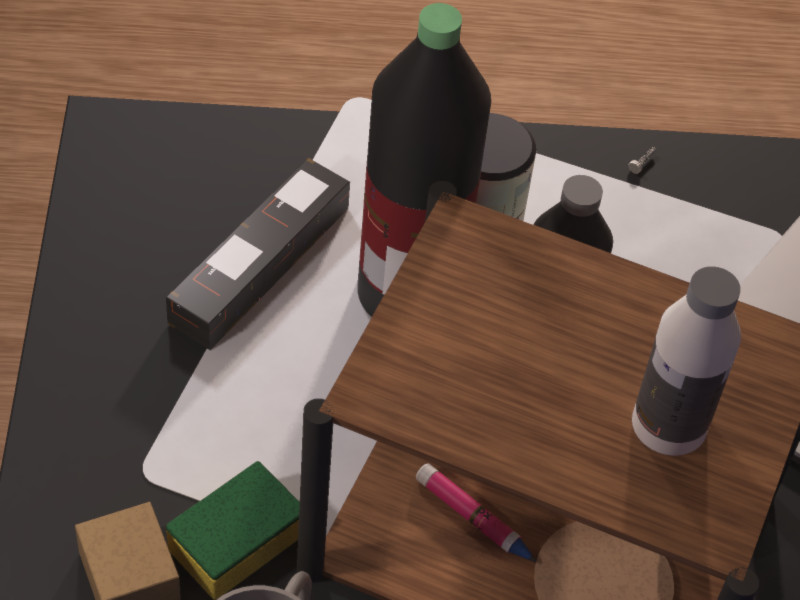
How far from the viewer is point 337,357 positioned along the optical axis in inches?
57.31

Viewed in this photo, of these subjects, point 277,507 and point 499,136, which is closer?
point 277,507

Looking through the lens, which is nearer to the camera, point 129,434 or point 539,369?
point 539,369

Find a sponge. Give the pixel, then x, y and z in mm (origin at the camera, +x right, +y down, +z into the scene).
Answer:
(235,529), at (-120, 168, 1311)

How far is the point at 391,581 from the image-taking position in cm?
132.6

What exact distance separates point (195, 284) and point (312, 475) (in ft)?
0.943

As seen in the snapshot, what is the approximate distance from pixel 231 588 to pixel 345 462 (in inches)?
5.53

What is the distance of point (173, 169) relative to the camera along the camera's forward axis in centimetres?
156.8

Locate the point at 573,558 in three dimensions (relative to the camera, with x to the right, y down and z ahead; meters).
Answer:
(0.130, 0.193, 1.344)

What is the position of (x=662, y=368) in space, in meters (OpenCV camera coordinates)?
(0.162, 0.042, 1.107)

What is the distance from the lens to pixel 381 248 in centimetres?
140.7

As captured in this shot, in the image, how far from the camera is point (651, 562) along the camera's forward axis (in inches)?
52.99

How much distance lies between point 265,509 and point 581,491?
0.925ft

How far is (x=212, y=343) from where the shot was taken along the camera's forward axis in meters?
1.447

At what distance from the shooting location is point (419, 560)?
133.9 centimetres

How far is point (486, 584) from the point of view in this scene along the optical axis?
1.330 m

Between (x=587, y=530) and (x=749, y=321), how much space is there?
0.225 m
